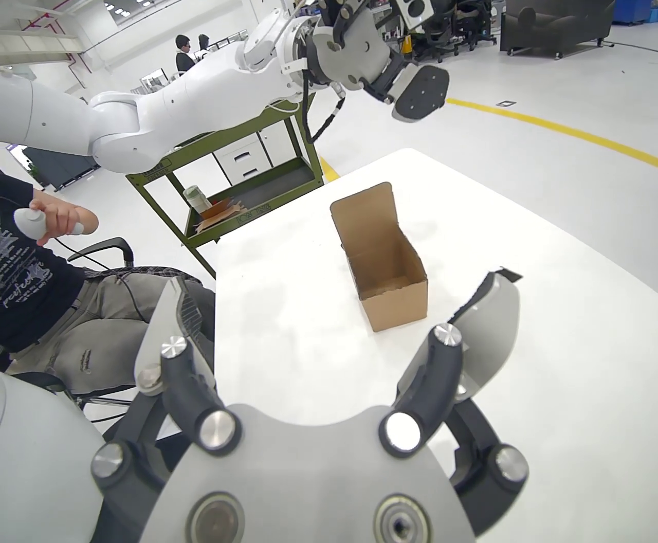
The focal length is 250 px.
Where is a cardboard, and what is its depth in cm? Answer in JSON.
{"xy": [389, 276], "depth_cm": 39.6}
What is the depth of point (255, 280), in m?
0.52
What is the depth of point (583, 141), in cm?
127.3
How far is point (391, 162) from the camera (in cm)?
63.7
